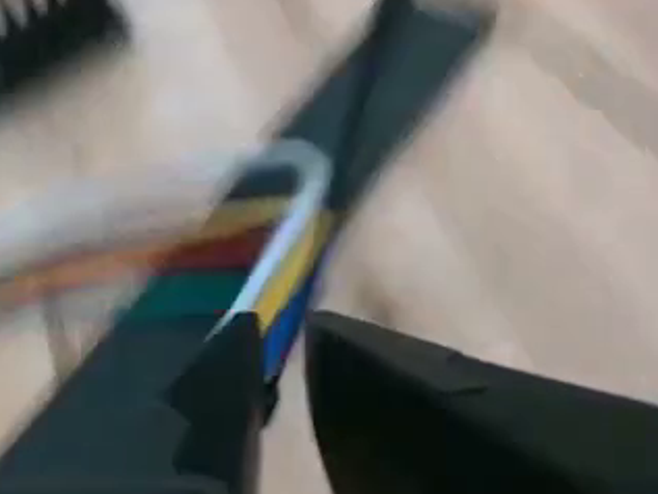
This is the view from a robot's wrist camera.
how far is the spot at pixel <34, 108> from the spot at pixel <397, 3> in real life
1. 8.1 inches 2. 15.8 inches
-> 1.
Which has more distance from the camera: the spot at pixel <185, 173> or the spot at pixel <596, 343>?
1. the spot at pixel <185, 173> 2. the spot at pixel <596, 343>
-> 1.
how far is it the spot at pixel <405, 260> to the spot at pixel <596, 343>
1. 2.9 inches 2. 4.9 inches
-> 1.
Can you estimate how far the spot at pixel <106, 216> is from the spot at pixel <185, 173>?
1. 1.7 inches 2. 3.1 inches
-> 1.
